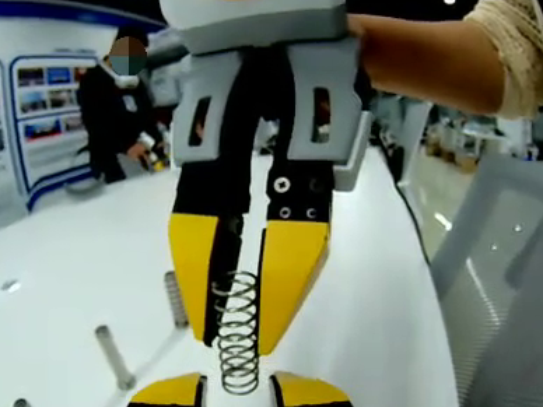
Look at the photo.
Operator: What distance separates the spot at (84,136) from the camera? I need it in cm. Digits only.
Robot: 216.6
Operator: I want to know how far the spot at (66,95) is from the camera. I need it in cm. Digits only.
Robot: 194.5
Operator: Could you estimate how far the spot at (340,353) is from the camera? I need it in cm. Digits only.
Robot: 21.6
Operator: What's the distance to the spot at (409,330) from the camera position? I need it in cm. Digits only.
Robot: 23.2
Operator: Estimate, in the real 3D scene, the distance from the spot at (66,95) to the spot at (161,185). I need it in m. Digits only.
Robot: 1.819
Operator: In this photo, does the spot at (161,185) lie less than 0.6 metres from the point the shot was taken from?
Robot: no
